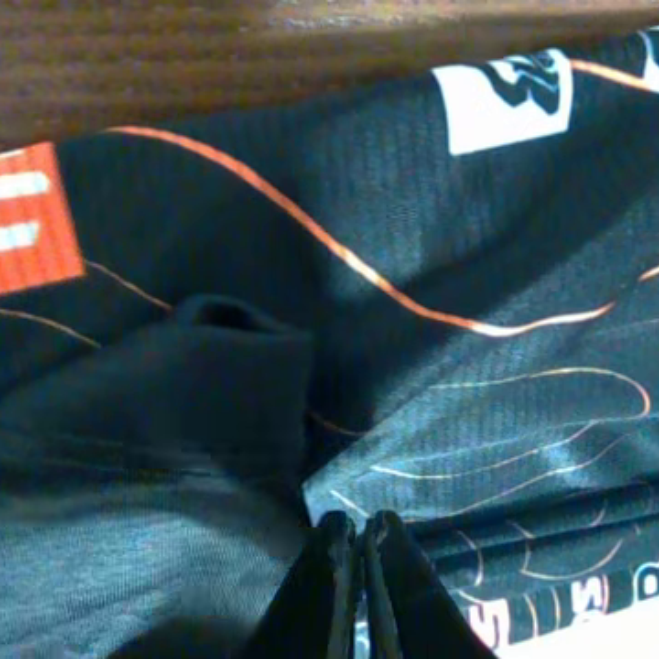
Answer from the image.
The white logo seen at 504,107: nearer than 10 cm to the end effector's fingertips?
yes
